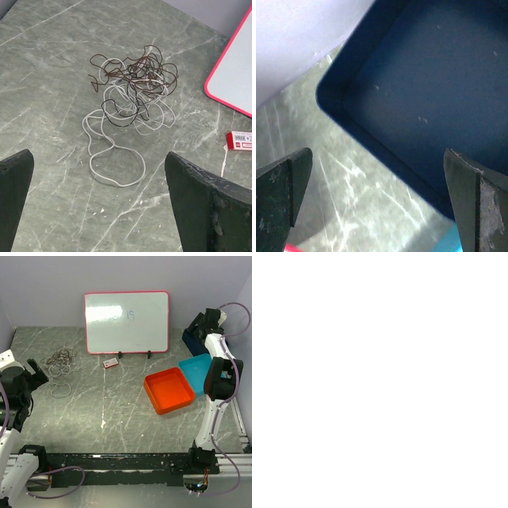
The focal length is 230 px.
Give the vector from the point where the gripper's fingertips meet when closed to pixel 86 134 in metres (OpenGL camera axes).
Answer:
(-0.049, 0.003, -0.238)

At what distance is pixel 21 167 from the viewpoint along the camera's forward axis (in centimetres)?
12.4

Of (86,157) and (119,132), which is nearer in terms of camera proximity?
(86,157)

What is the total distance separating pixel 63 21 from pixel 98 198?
0.347 metres

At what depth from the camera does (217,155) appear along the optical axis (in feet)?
1.498

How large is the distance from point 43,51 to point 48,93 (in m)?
0.087

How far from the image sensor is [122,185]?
1.240 ft

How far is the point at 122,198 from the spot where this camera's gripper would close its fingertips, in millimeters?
245

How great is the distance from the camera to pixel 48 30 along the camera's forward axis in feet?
1.403

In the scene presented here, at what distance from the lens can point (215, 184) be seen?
92 mm

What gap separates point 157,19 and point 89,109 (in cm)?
28.4

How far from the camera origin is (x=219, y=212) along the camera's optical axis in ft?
0.262

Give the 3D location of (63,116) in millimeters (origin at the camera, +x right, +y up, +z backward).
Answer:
(-107, 16, -383)

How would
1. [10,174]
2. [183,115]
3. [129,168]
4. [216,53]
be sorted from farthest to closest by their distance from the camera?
[216,53] → [183,115] → [129,168] → [10,174]

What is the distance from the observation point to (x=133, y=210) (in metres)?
0.371

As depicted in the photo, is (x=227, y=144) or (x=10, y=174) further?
(x=227, y=144)

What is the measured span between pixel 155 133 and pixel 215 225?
0.348 m

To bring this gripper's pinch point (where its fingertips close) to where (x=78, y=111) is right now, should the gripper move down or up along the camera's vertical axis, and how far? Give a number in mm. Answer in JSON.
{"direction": "up", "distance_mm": 44}

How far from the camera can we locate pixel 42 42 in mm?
416

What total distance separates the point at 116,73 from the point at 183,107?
153 millimetres

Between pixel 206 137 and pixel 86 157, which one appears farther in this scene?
pixel 206 137

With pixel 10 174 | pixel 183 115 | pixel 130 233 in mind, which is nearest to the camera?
pixel 10 174

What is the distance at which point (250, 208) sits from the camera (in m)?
0.064

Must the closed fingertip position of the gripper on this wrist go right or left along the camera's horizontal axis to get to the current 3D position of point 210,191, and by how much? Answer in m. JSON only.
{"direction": "right", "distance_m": 0.050}

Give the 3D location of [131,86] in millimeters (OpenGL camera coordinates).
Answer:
(10, 76, -447)

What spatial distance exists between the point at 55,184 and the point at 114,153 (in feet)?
0.360

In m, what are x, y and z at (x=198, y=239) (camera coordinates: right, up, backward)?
(0.030, -0.048, -0.097)
